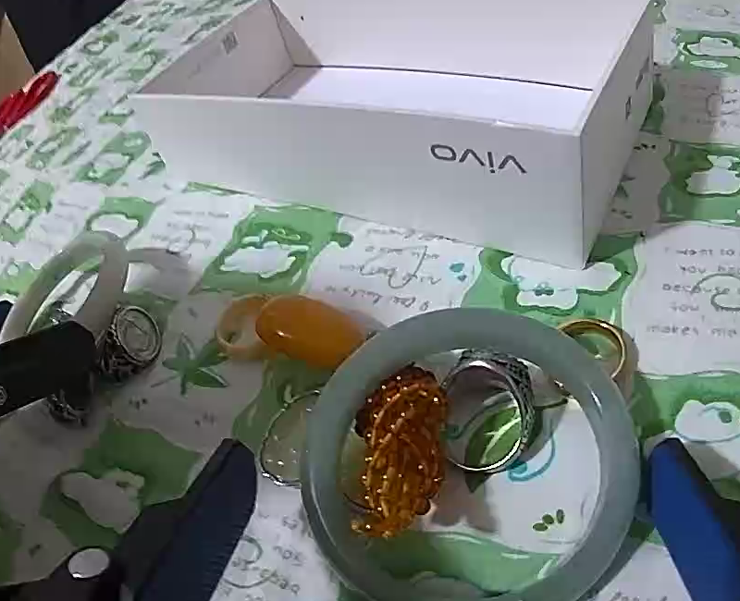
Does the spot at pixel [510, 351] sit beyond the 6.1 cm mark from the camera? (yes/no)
Yes

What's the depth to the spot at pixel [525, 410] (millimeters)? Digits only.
121

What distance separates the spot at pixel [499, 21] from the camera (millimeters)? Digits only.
202

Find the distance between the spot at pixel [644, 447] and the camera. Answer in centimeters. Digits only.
11.3

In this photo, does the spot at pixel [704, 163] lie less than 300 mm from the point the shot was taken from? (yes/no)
Yes

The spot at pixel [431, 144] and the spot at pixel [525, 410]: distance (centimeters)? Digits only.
7.3

